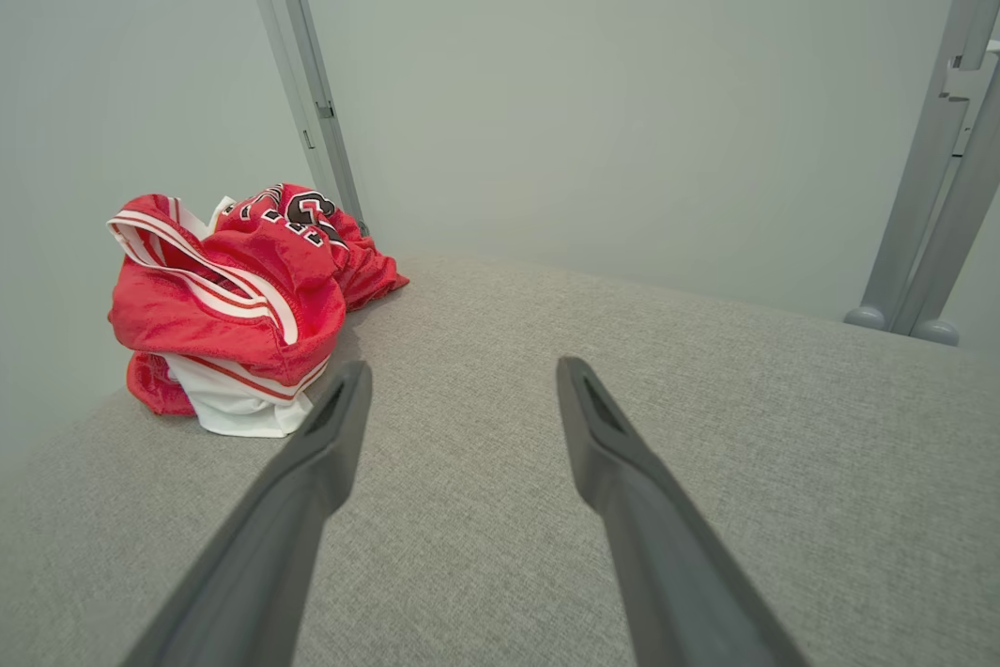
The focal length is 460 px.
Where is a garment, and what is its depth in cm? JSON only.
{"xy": [240, 287], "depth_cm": 35.2}
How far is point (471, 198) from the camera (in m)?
0.860
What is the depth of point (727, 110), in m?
0.531
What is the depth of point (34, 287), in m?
0.682
